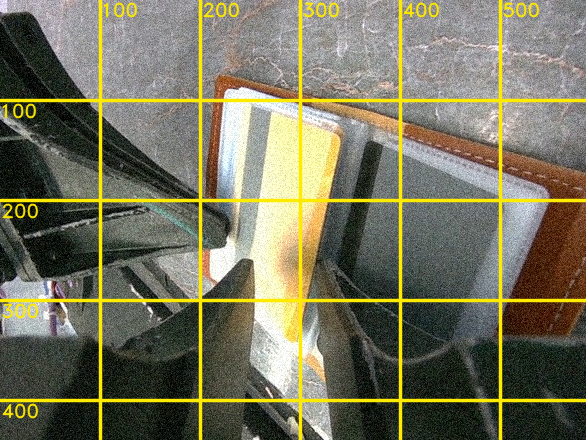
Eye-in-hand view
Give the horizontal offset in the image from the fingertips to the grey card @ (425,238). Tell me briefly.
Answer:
4 cm right.
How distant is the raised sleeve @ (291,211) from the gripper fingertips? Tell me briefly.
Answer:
Close to 2 cm.
